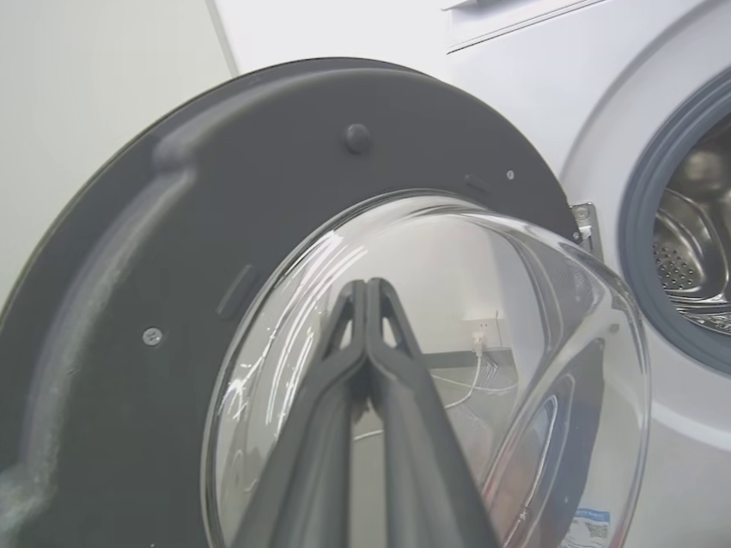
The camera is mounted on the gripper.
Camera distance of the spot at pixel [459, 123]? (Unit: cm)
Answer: 28.6 centimeters
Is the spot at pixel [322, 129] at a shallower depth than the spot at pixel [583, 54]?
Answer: Yes
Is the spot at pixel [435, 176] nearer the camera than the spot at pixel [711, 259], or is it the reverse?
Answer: The spot at pixel [435, 176]
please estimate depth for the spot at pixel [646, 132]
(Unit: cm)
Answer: 38.3 centimeters
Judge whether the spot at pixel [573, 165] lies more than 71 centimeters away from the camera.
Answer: No
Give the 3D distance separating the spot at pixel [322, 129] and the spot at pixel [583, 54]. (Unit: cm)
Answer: 29.0 centimeters
